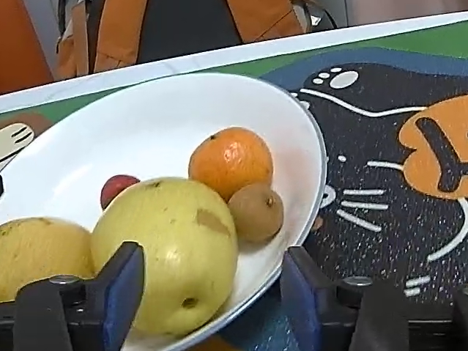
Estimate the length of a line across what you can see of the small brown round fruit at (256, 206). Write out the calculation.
Real size ~ 2.7 cm
Endpoints: (249, 184), (267, 240)
Size in the image = sqrt((267 - 249)**2 + (240 - 184)**2) = 59 px
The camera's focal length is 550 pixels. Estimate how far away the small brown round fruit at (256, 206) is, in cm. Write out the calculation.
Depth = focal length * real size / size in the image = 550 * 2.7 / 59 = 25.2 cm
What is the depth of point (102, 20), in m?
0.711
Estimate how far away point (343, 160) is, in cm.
30.2
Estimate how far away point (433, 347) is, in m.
0.087
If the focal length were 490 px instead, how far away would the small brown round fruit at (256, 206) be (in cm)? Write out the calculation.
Depth = focal length * real size / size in the image = 490 * 2.7 / 59 = 22.4 cm
